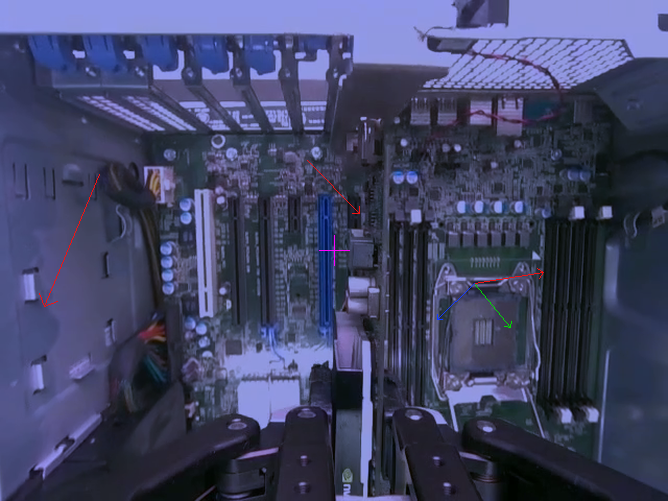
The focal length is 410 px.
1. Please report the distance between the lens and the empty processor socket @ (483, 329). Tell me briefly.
Close to 30.2 centimeters.
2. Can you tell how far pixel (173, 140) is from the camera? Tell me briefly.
27.9 centimeters, roughly.
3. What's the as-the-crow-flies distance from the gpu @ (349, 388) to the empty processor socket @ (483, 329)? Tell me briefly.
The distance is about 20.8 centimeters.
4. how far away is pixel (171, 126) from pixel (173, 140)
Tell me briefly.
Around 2.4 centimeters.
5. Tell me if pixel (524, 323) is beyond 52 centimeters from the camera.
no
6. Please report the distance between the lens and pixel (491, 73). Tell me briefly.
Depth: 21.8 centimeters.
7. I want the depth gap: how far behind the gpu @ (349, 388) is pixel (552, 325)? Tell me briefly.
Roughly 18.0 centimeters farther from the camera.
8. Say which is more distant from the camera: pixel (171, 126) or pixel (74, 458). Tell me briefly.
Pixel (171, 126) is more distant.
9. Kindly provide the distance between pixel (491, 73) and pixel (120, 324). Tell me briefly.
Best guess: 25.4 centimeters.
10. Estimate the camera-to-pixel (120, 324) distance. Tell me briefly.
Pixel (120, 324) sits about 24.3 centimeters away.
